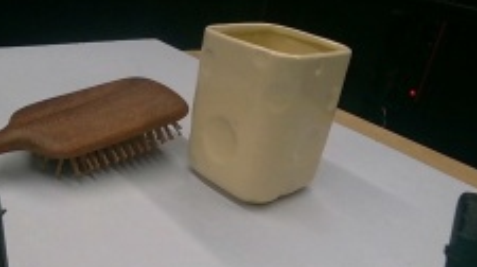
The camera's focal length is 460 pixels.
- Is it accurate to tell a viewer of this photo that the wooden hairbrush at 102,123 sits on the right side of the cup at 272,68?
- No
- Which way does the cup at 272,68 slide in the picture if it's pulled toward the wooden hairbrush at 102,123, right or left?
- Left
